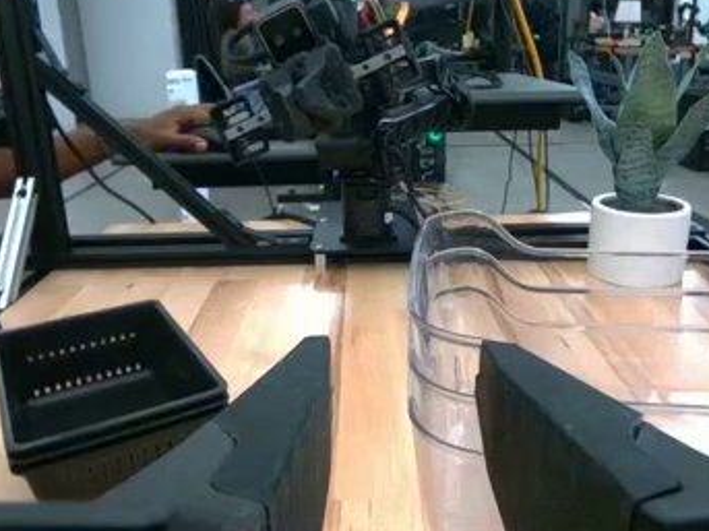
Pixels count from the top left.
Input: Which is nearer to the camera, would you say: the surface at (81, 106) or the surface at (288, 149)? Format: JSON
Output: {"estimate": "surface at (81, 106)"}
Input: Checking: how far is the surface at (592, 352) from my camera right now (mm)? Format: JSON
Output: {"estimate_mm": 547}
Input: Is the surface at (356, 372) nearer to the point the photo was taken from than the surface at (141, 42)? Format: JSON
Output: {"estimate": true}
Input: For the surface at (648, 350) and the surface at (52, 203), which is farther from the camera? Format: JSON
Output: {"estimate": "surface at (52, 203)"}
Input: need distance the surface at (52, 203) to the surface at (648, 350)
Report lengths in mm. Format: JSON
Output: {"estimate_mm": 611}
